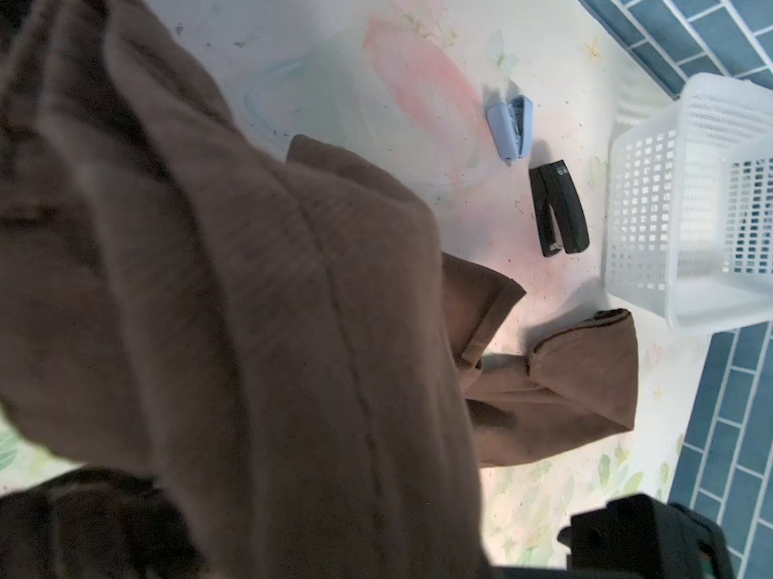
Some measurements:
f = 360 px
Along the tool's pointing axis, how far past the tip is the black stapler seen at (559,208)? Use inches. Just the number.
13.4
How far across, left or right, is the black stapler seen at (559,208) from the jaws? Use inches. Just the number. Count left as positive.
-7.8
